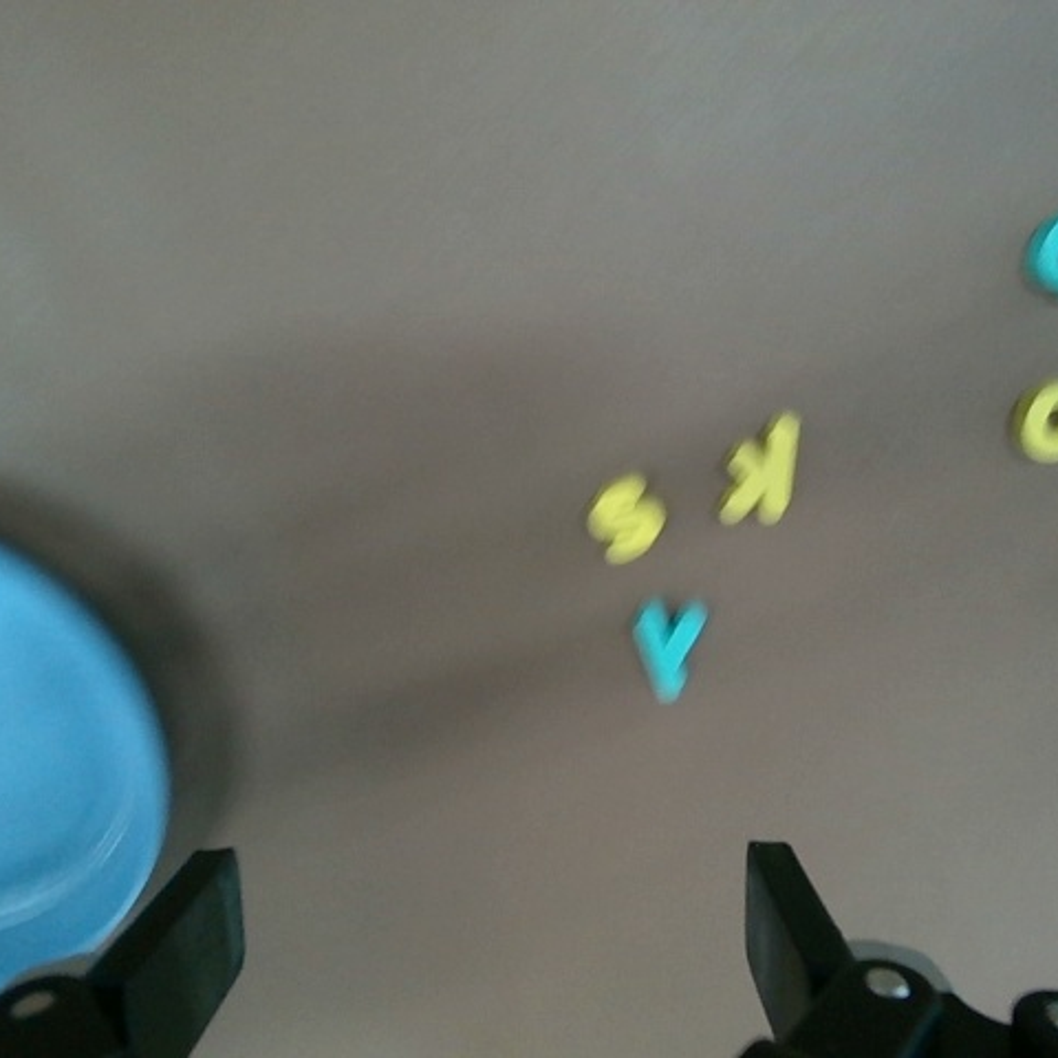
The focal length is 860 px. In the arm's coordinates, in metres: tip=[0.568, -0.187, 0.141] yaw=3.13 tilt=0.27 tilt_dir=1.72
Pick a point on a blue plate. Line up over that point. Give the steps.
Blue plate: pixel (3, 759)
Going straight down, the gripper lands at: (501, 570)
Error right in the picture ≈ -0.184 m
Error up in the picture ≈ -0.063 m
Picture right, in the arm's axes = (cos(yaw), sin(yaw)) = (cos(3.13), sin(3.13)) = (-1.000, 0.012)
Picture up, in the arm's axes = (-sin(yaw), cos(yaw)) = (-0.012, -1.000)
Move = error right × picture right + error up × picture up = -0.184 × (-1.000, 0.012) + (-0.063) × (-0.012, -1.000) = (0.185, 0.061) m
Goal = tip + move = (0.568, -0.187) + (0.185, 0.061) = (0.753, -0.126) m
Length of the move = √(0.185² + 0.061²) = 0.195 m
Lined up already (within 0.02 m)? 0.195 ≥ 0.02, so no
